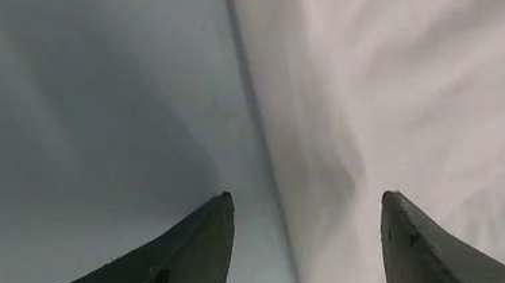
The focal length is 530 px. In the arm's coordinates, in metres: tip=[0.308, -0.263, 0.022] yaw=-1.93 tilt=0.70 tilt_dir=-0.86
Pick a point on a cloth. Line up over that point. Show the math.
Cloth: at (488, 31)
Spot straight below the gripper: (284, 190)
Offset right in the picture ≈ 0.072 m
Offset up in the picture ≈ 0.045 m
Picture right, in the arm's axes = (cos(yaw), sin(yaw)) = (cos(-1.93), sin(-1.93)) = (-0.352, -0.936)
Picture up, in the arm's axes = (-sin(yaw), cos(yaw)) = (0.936, -0.352)
Move = offset right · picture right + offset up · picture up = 0.072 · (-0.352, -0.936) + 0.045 · (0.936, -0.352) = (0.017, -0.083) m
Goal = tip + move = (0.308, -0.263) + (0.017, -0.083) = (0.325, -0.346) m
Length of the move = √(0.017² + (-0.083)²) = 0.085 m
Lined up before the move (within 0.02 m)? 0.085 ≥ 0.02, so no
